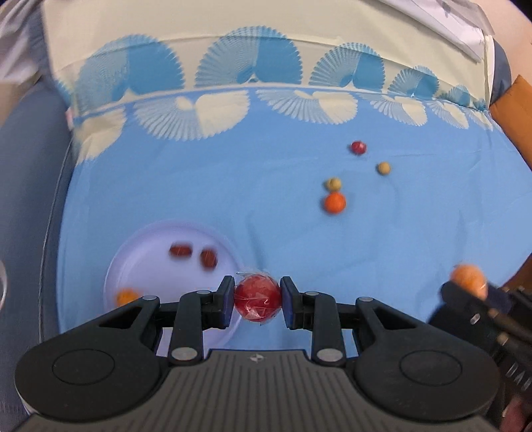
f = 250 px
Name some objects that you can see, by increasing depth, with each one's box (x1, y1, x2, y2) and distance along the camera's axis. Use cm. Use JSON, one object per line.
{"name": "purple plate", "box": [103, 221, 242, 356], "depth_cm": 33.2}
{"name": "brown date", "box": [200, 249, 217, 270], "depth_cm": 33.7}
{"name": "brown date", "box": [169, 244, 193, 258], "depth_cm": 34.0}
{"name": "small yellow-green fruit", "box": [325, 177, 342, 192], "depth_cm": 42.4}
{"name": "small yellow-green fruit", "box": [377, 162, 391, 175], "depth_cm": 46.7}
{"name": "small red ball", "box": [351, 141, 367, 155], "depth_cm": 48.0}

